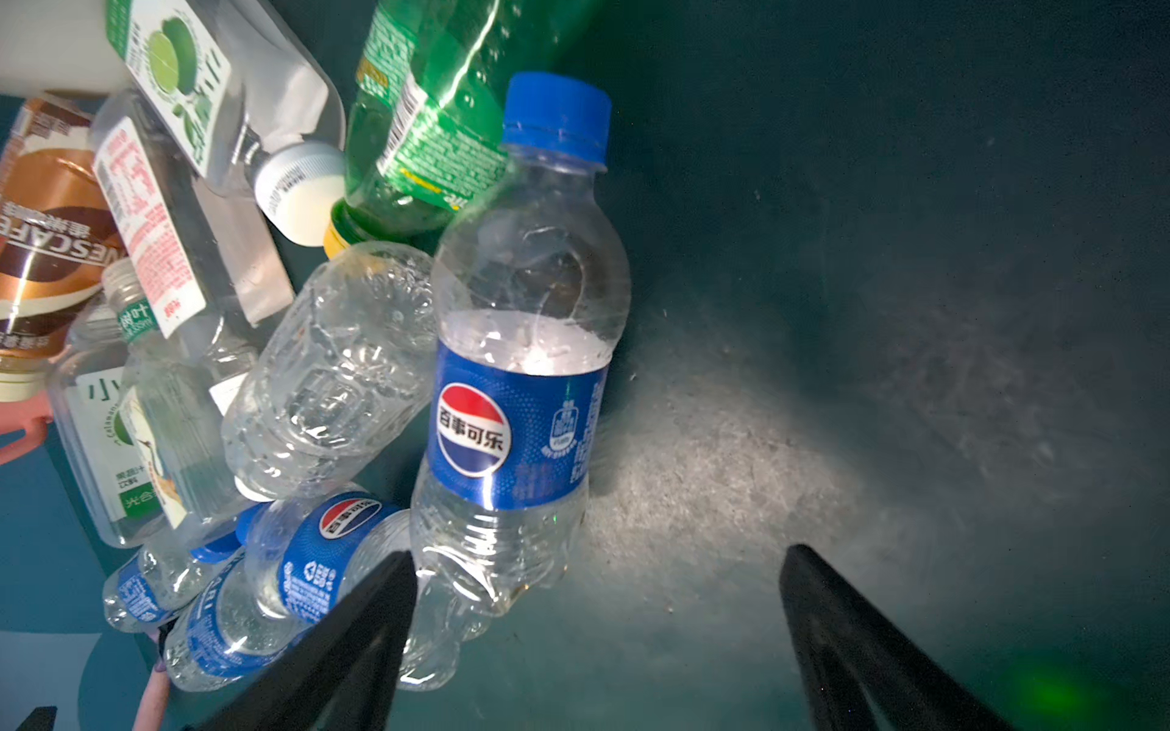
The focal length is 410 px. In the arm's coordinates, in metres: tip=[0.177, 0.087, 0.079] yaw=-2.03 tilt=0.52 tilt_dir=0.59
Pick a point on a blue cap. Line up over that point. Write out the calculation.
Blue cap: pixel (558, 110)
Spot straight below the gripper: (665, 442)
Offset right in the picture ≈ -0.021 m
Offset up in the picture ≈ 0.100 m
Picture right, in the arm's axes = (cos(yaw), sin(yaw)) = (cos(-2.03), sin(-2.03)) = (-0.443, -0.896)
Picture up, in the arm's axes = (-sin(yaw), cos(yaw)) = (0.896, -0.443)
Move = offset right × picture right + offset up × picture up = -0.021 × (-0.443, -0.896) + 0.100 × (0.896, -0.443) = (0.099, -0.025) m
New position = tip + move = (0.177, 0.087) + (0.099, -0.025) = (0.276, 0.062) m
Distance to move = √(0.099² + (-0.025)²) = 0.102 m
Lined up before moving (within 0.02 m)? 0.102 ≥ 0.02, so no
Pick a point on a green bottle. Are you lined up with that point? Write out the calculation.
Green bottle: pixel (445, 54)
Spot straight below the gripper: (665, 442)
Offset right in the picture ≈ -0.056 m
Offset up in the picture ≈ 0.117 m
Picture right, in the arm's axes = (cos(yaw), sin(yaw)) = (cos(-2.03), sin(-2.03)) = (-0.443, -0.896)
Picture up, in the arm's axes = (-sin(yaw), cos(yaw)) = (0.896, -0.443)
Move = offset right × picture right + offset up × picture up = -0.056 × (-0.443, -0.896) + 0.117 × (0.896, -0.443) = (0.130, -0.002) m
New position = tip + move = (0.177, 0.087) + (0.130, -0.002) = (0.307, 0.085) m
Distance to move = √(0.130² + (-0.002)²) = 0.130 m
Lined up (within 0.02 m)? 0.130 ≥ 0.02, so no
